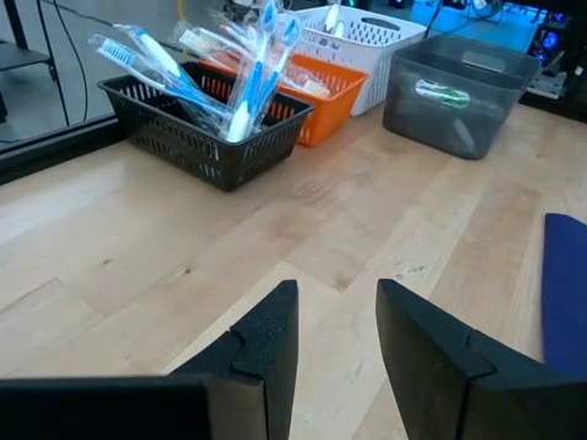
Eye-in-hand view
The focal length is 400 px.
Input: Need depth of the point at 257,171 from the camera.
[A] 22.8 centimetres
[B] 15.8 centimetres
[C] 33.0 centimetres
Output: C
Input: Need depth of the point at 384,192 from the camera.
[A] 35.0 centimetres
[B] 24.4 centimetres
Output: A
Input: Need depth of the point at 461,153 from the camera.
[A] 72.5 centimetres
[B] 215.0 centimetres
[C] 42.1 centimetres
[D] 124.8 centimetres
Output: C
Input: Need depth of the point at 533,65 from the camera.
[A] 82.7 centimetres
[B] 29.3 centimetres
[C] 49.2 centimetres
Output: C
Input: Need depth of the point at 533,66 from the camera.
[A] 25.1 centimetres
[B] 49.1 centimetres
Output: B
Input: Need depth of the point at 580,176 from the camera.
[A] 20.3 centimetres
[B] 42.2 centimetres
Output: B
